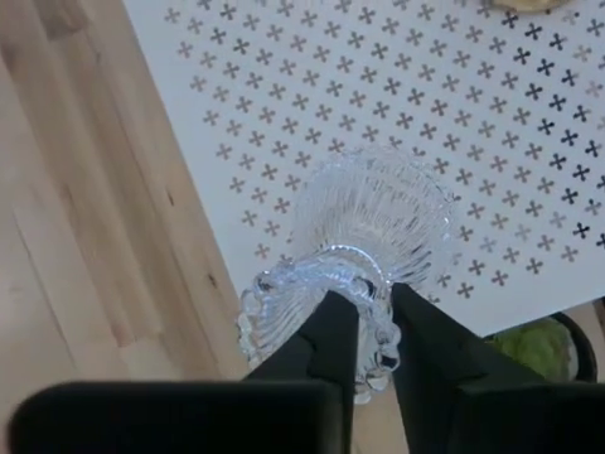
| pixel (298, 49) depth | 18 centimetres |
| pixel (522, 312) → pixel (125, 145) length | 32 centimetres |
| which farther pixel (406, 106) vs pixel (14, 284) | Pixel (14, 284) |
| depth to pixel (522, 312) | 18 centimetres |
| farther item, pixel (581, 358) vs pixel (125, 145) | Pixel (125, 145) |
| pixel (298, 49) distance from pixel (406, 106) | 5 centimetres |
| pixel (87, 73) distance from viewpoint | 36 centimetres |
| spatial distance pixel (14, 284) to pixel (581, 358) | 46 centimetres |
